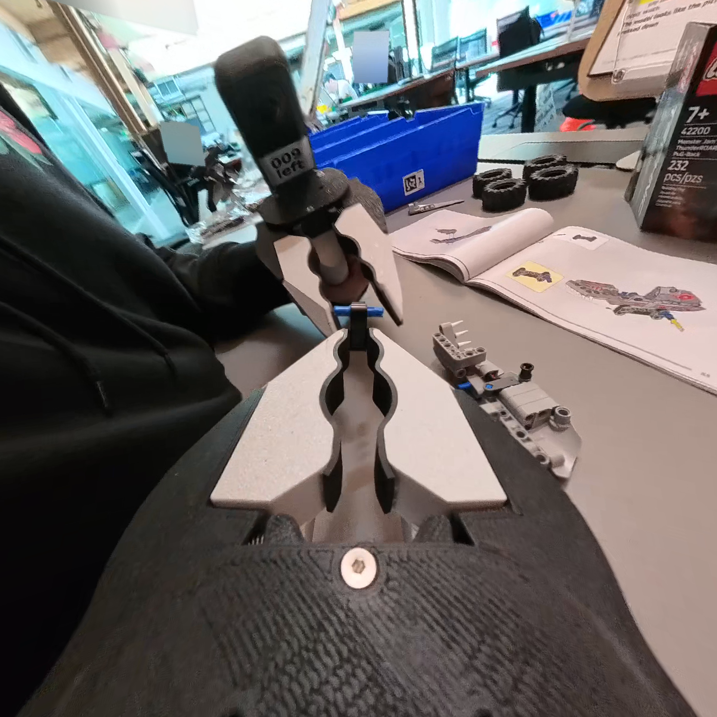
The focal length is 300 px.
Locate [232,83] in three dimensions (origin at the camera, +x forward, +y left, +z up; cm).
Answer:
(17.0, 7.1, 15.5)

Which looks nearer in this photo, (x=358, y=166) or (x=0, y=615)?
(x=0, y=615)

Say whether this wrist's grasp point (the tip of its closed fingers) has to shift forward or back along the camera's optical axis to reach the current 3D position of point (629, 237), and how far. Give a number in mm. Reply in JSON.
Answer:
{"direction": "forward", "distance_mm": 139}

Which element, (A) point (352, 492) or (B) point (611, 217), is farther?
(B) point (611, 217)

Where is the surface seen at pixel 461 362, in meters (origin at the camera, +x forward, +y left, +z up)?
(0.201, -0.069, -0.003)

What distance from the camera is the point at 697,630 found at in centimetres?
10.8

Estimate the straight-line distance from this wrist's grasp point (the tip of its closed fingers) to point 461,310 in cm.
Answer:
16.2

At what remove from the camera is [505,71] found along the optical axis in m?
1.800

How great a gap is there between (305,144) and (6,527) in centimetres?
26.6

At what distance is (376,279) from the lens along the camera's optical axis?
0.181 meters

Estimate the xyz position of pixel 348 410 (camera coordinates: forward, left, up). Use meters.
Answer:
(0.228, 0.008, -0.039)

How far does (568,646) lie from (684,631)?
126 mm

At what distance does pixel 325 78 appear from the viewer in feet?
13.799

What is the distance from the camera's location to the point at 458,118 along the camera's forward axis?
1.584ft

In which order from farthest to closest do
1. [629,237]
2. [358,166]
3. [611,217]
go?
[358,166], [611,217], [629,237]

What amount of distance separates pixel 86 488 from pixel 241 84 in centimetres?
22.7

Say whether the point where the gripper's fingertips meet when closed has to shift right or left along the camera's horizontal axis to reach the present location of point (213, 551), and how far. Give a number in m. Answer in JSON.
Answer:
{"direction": "left", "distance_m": 0.027}

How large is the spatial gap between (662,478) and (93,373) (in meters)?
0.295

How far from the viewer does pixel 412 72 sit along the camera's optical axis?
3.579m

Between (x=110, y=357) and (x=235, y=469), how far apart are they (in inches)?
6.58

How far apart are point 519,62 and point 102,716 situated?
8.015 ft

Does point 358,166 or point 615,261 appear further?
point 358,166

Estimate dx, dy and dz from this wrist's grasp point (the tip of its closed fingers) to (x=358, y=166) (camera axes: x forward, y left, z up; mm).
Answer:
(309, 0, 281)

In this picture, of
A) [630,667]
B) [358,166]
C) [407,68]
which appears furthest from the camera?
[407,68]

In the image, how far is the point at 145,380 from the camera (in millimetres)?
193

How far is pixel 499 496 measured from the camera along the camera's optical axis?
6.5 centimetres

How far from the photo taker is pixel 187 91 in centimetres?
461.4
